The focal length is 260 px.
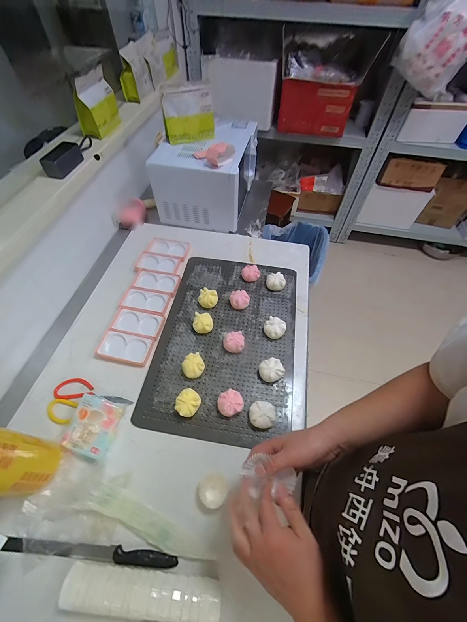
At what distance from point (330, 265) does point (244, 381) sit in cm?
181.5

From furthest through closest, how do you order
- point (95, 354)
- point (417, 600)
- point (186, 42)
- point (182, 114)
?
point (186, 42), point (182, 114), point (95, 354), point (417, 600)

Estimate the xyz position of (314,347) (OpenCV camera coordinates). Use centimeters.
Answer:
(64.9, 29.0, 205.1)

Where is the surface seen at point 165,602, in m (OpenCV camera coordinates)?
(-0.116, 0.500, 0.437)

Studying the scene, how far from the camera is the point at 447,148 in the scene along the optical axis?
152.5cm

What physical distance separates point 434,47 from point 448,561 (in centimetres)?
174.3

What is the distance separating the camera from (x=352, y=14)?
3.265 feet

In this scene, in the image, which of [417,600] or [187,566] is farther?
[187,566]

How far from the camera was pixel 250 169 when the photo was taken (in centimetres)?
114.1

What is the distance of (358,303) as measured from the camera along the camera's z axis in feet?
7.290

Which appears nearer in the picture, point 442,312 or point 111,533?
point 111,533

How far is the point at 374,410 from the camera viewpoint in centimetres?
40.0

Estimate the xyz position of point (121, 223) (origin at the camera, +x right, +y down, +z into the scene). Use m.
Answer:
(-0.467, -0.367, 1.070)

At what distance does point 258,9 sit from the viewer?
0.959 m

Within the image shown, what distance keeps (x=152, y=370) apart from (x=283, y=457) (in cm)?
44.4

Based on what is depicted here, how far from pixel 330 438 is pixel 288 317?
45.5 cm

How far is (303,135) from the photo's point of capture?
1.579 meters

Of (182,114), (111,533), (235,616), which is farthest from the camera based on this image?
(182,114)

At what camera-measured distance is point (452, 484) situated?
237 millimetres

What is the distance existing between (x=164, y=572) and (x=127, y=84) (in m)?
1.547

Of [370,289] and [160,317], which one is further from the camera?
[370,289]

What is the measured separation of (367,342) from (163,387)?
193.5 cm

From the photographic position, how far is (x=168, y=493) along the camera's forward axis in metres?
0.572
